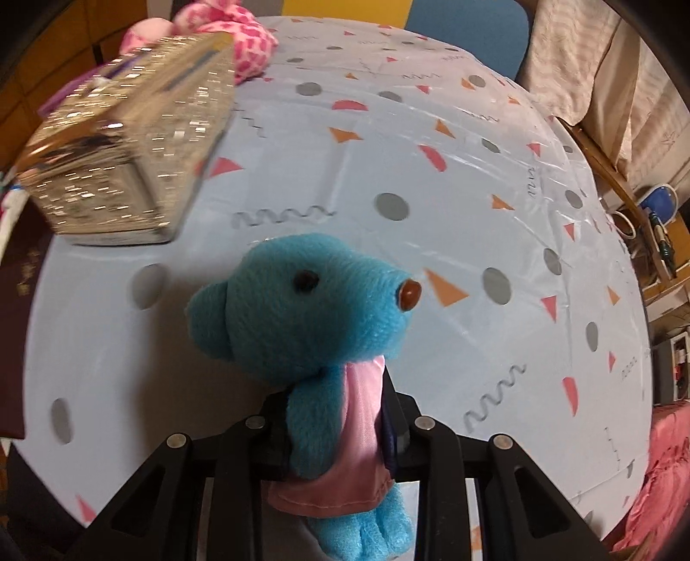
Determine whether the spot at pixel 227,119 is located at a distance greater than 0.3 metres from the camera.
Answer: no
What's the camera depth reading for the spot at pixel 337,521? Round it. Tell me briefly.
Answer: Approximately 0.08 metres.
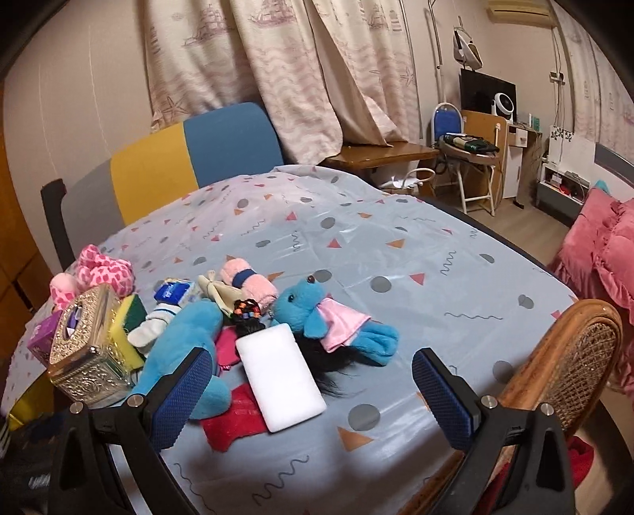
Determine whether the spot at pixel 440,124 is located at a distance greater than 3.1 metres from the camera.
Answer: no
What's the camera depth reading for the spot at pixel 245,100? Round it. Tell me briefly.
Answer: Approximately 0.88 metres.
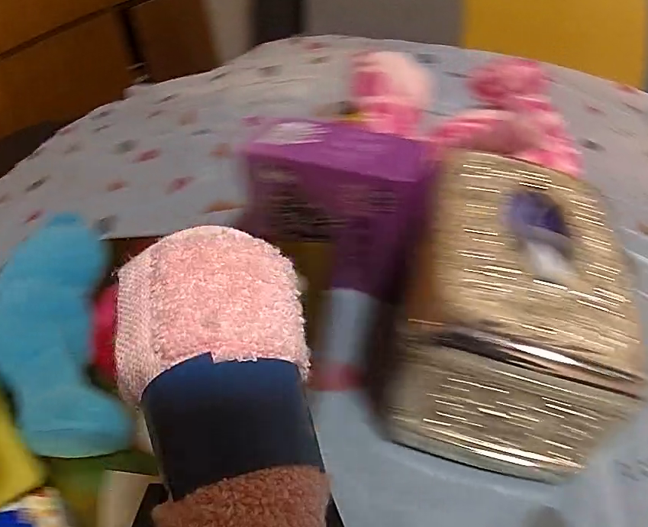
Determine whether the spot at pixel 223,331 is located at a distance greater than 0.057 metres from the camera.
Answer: yes
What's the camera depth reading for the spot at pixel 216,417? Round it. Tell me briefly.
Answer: Approximately 0.09 metres.
